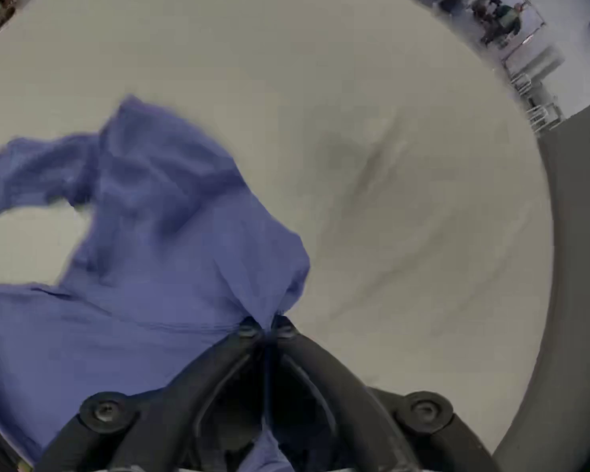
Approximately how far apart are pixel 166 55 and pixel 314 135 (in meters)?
0.182

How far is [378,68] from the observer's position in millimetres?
235

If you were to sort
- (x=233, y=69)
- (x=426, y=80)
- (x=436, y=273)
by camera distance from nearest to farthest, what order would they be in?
(x=233, y=69) → (x=436, y=273) → (x=426, y=80)

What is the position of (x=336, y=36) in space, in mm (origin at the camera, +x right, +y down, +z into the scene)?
(67, -267, 227)

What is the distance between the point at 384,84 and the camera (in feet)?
0.755

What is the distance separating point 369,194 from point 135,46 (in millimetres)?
308

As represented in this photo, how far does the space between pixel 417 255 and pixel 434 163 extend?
0.113m

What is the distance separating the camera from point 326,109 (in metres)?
0.196

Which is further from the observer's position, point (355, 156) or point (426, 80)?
point (426, 80)

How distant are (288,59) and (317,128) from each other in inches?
3.77

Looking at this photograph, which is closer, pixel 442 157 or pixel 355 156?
pixel 355 156

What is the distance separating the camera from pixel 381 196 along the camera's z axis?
0.686 ft

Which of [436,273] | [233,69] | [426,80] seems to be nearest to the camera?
[233,69]

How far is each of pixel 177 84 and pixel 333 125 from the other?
0.158 meters

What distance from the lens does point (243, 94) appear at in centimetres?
17.8

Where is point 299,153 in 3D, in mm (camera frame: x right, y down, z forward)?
(5, -72, 190)

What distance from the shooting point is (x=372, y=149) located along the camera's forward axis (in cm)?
20.6

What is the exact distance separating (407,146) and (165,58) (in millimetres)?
279

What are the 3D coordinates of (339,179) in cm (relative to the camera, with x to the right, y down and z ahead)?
(4.1, -5.0, 19.9)

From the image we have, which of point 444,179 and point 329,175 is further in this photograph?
point 444,179

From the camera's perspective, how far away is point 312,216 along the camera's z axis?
0.196 m

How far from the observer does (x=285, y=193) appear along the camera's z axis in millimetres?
192

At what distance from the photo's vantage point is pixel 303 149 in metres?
0.190
